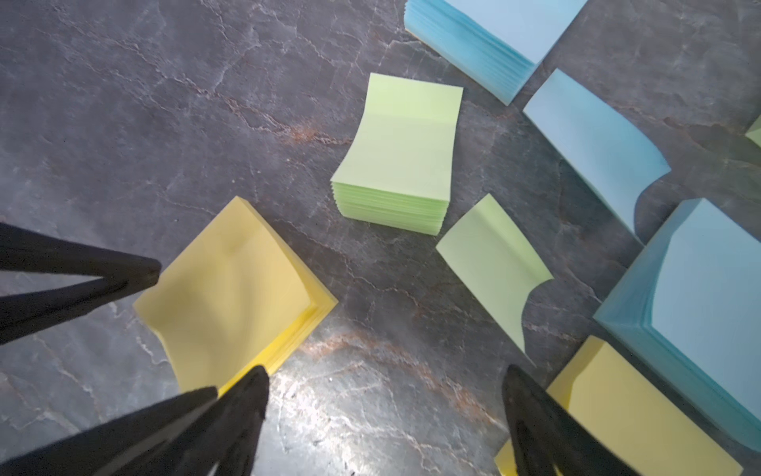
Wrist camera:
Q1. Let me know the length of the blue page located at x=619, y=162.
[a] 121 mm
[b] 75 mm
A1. b

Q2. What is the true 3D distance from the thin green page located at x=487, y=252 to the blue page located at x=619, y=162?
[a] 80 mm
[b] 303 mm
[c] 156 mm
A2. a

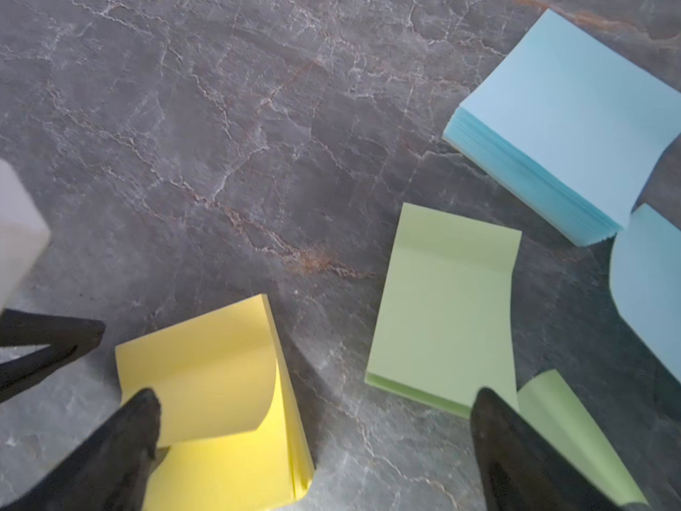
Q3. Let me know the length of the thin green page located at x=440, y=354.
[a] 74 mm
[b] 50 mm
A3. a

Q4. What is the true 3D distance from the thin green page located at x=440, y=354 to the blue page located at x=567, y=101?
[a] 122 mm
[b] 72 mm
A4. a

